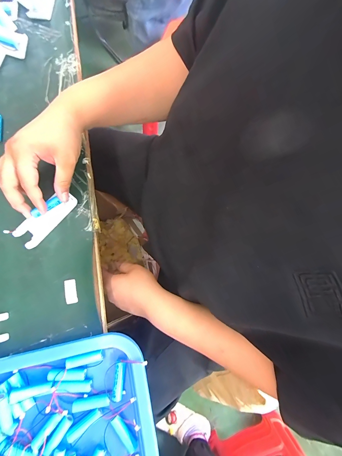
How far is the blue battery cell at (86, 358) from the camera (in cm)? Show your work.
Opposite edges: (65, 363), (103, 355)
True span ≈ 5.4 cm
Span in pixels = √((103 - 65)² + (363 - 355)²) = 39 px
Focal length ≈ 220 px
Depth = focal length · true span / span in pixels = 220 · 5.4 / 39 = 30.5 cm
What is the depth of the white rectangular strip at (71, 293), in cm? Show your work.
Opposite edges: (68, 279), (72, 304)
True span ≈ 3.8 cm
Span in pixels = √((72 - 68)² + (304 - 279)²) = 25 px
Depth = focal length · true span / span in pixels = 220 · 3.8 / 25 = 33.4 cm
